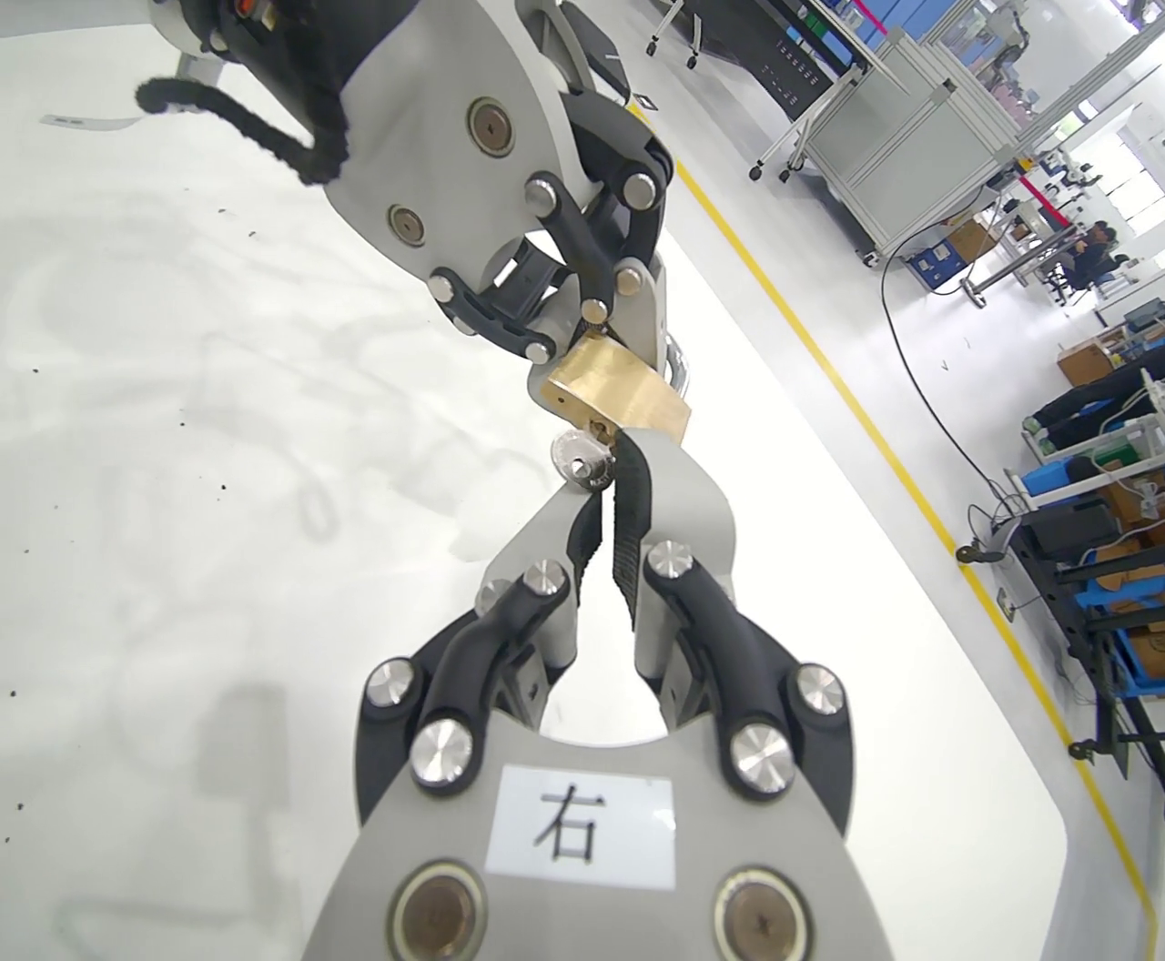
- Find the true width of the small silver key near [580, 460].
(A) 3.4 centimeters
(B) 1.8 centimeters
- B
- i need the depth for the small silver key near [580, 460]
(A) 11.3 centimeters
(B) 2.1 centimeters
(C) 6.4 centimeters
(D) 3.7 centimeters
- A
